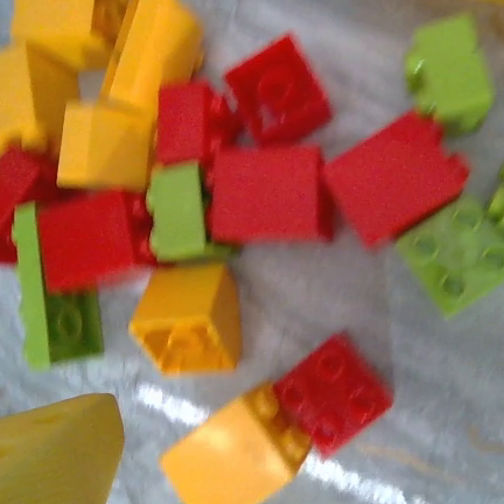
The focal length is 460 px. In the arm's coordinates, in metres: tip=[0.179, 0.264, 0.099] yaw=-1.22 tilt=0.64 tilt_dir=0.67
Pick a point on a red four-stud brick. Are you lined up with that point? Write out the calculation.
Red four-stud brick: at (331, 394)
Going straight down, the gripper lands at: (359, 373)
Error right in the picture ≈ -0.010 m
Error up in the picture ≈ -0.007 m
Picture right, in the arm's axes = (cos(yaw), sin(yaw)) = (cos(-1.22), sin(-1.22)) = (0.344, -0.939)
Picture up, in the arm's axes = (-sin(yaw), cos(yaw)) = (0.939, 0.344)
Move = error right * picture right + error up * picture up = -0.010 * (0.344, -0.939) + (-0.007) * (0.939, 0.344) = (-0.010, 0.007) m
Goal = tip + move = (0.179, 0.264) + (-0.010, 0.007) = (0.169, 0.271) m
Distance to move = sqrt((-0.010)^2 + 0.007^2) = 0.012 m
Lined up (within 0.02 m)? 0.012 < 0.02, so yes
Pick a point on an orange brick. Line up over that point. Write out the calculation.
Orange brick: at (229, 462)
Going straight down, the gripper lands at: (359, 373)
Error right in the picture ≈ -0.042 m
Error up in the picture ≈ -0.028 m
Picture right, in the arm's axes = (cos(yaw), sin(yaw)) = (cos(-1.22), sin(-1.22)) = (0.344, -0.939)
Picture up, in the arm's axes = (-sin(yaw), cos(yaw)) = (0.939, 0.344)
Move = error right * picture right + error up * picture up = -0.042 * (0.344, -0.939) + (-0.028) * (0.939, 0.344) = (-0.041, 0.030) m
Goal = tip + move = (0.179, 0.264) + (-0.041, 0.030) = (0.138, 0.294) m
Distance to move = sqrt((-0.041)^2 + 0.030^2) = 0.051 m
Lined up before the move (within 0.02 m)? 0.051 >= 0.02, so no
